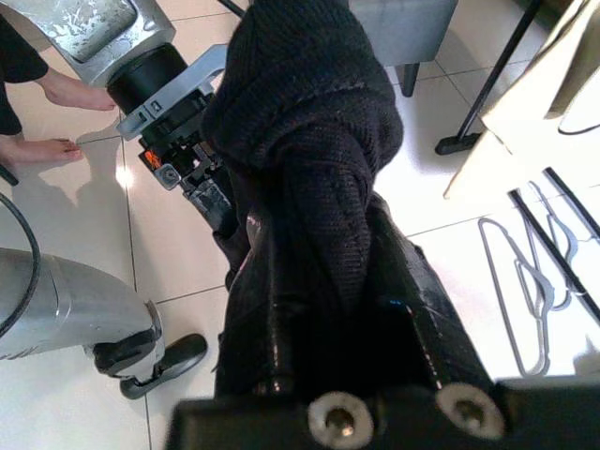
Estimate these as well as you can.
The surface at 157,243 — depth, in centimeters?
95.4 cm
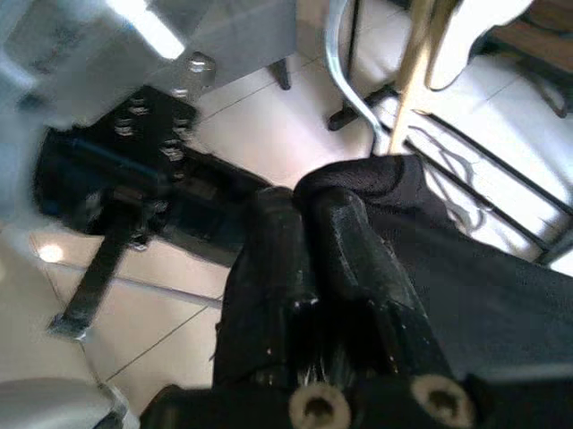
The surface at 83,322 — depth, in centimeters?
11.5 cm
